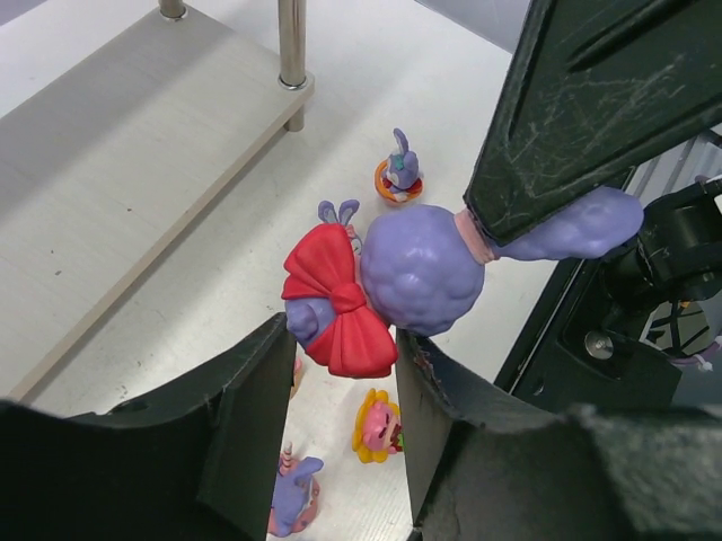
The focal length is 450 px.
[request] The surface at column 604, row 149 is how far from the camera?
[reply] roughly 3.4 in
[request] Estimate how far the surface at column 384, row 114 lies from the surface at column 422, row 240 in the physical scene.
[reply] roughly 18.7 in
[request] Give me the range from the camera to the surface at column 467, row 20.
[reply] roughly 25.4 in
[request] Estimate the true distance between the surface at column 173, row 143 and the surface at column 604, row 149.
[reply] roughly 15.9 in
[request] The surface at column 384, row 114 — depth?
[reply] roughly 21.4 in
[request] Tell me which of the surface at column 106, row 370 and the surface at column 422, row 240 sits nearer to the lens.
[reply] the surface at column 422, row 240
